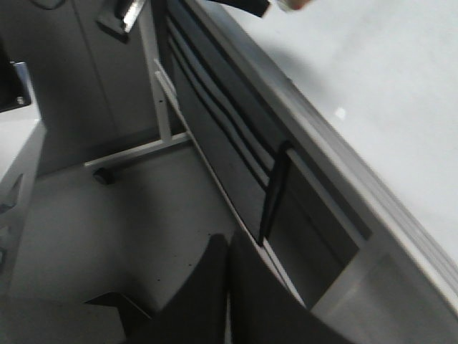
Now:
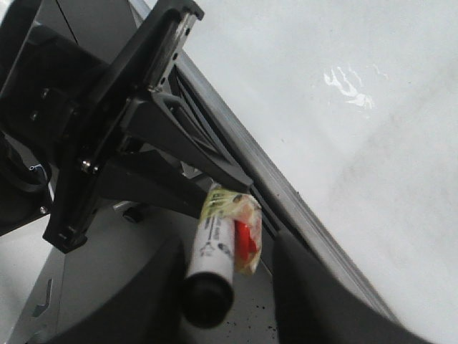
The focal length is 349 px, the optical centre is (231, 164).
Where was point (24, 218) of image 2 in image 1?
[4, 103]
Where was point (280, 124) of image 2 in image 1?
[283, 17]
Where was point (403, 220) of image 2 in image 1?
[394, 88]
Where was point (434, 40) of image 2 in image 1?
out of view
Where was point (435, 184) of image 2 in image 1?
[428, 51]
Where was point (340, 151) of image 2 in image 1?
[341, 34]
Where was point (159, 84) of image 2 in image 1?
out of view
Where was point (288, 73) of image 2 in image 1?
out of view
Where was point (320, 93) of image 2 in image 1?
out of view
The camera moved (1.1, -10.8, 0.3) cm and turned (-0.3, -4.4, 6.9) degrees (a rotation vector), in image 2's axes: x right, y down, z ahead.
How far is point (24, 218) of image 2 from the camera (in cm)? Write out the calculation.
In image 1: (4, 103)
Lens distortion: small
With the camera's turn undone = (4, 103) rotated by (0.3, 4.4, -6.9) degrees = (35, 129)
Disparity in y = 129 - 218 = -89 px
Pixels from centre = 129 - 164 = -35 px
Depth = (focal length * move down - pixels from centre * move ahead) / disparity = (349 * (-10.8) - (-35) * 0.3) / (-89) = (-3769.2 - (-10.5)) / (-89) = -3758.7 / (-89) = 42.2 cm
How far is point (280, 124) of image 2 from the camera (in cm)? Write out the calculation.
In image 1: (283, 17)
Lens distortion: small
With the camera's turn undone = (283, 17) rotated by (0.3, 4.4, -6.9) degrees = (292, 6)
Disparity in y = 6 - 124 = -118 px
Pixels from centre = 6 - 164 = -158 px
Depth = (focal length * move down - pixels from centre * move ahead) / disparity = (349 * (-10.8) - (-158) * 0.3) / (-118) = (-3769.2 - (-47.4)) / (-118) = -3721.8 / (-118) = 31.5 cm
